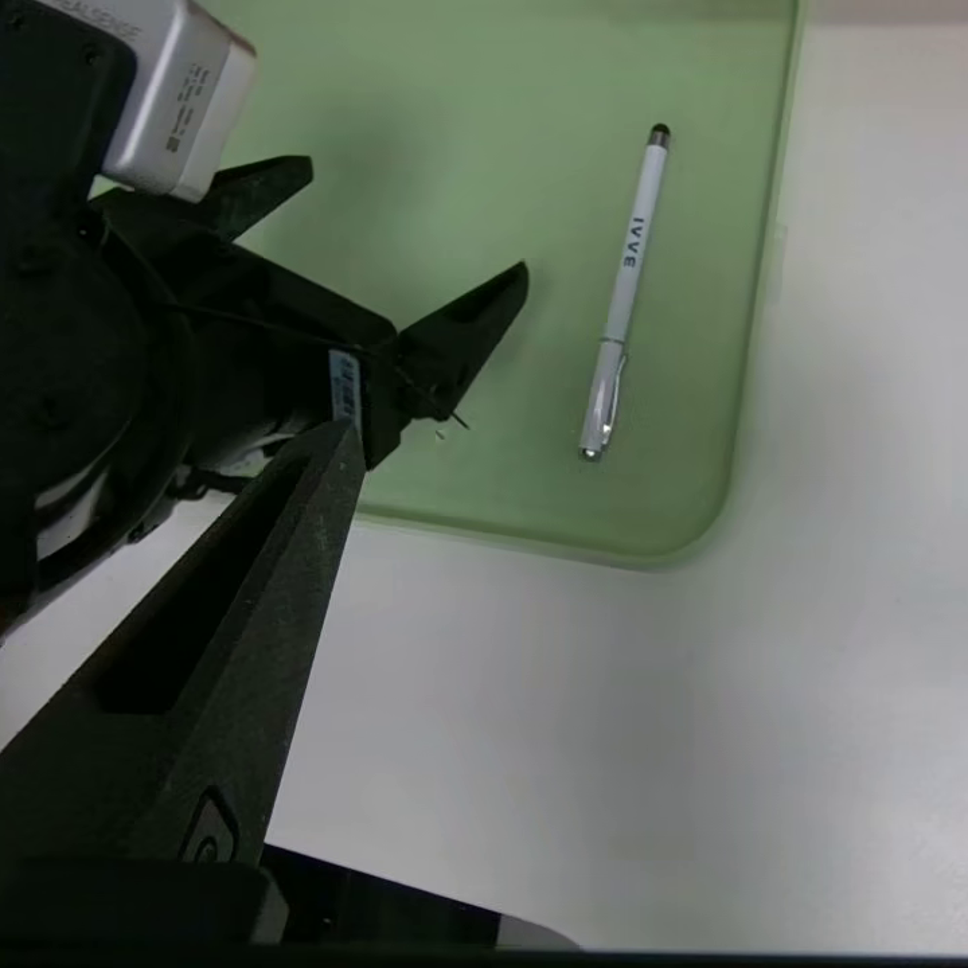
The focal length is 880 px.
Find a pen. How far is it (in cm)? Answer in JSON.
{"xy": [623, 288], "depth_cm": 35.0}
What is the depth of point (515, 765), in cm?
34.5
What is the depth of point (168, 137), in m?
0.194
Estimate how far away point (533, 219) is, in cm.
37.2
